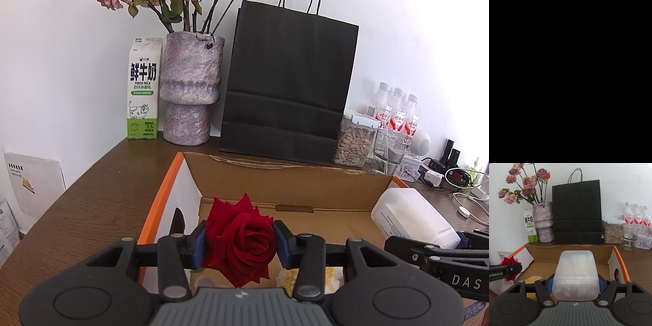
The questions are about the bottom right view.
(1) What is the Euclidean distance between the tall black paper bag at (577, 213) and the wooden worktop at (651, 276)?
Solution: It comes to 0.41 m.
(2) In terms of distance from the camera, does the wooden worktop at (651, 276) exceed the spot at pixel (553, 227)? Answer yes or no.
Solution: No
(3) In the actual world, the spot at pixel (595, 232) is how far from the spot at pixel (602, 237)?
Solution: I'd say 0.06 m.
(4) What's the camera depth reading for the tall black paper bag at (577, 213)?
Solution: I'd estimate 0.44 m.
